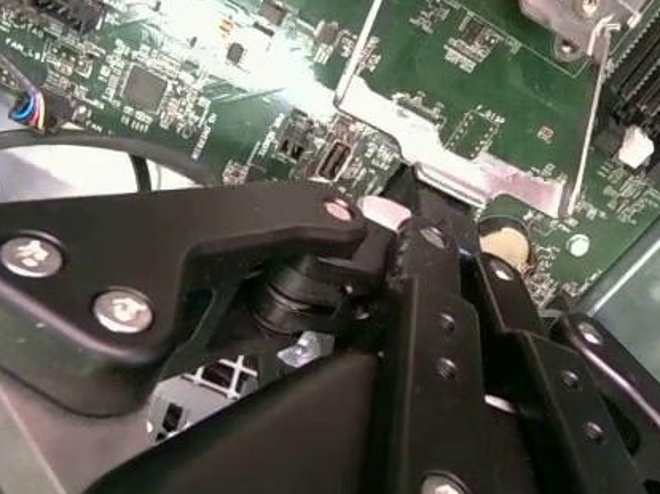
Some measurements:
how far away is the surface at (x=418, y=317) from the camera in this shot
I need it in millimeters. No need to be exact. Don't use digits. Ninety millimetres.
I need the actual distance from the surface at (x=418, y=317) to the surface at (x=276, y=472), not the on-screen one. I need it in millimeters. No need to be exact. Don't use digits. Thirty-three millimetres.
Which is nearest the camera out of the surface at (x=212, y=207) and the surface at (x=102, y=424)? The surface at (x=102, y=424).
please estimate depth for the surface at (x=555, y=443)
I need it in millimeters. No need to be exact. Don't use digits. Eighty millimetres.
How far back from the lens is the surface at (x=168, y=118)? I need it in millimeters. No need to be exact. Don't use digits. One hundred ninety-seven millimetres.
the surface at (x=305, y=3) or the surface at (x=276, y=472) nearer to camera The surface at (x=276, y=472).
Say how far the surface at (x=102, y=424) is from the surface at (x=305, y=3). I need it in millimeters. No need to be exact. Don't use digits. One hundred thirty-six millimetres.
Give an estimate of the distance between the surface at (x=555, y=443) and the surface at (x=212, y=207). I need it in millimeters. No need to be exact. Don't use digits. Fifty-nine millimetres.
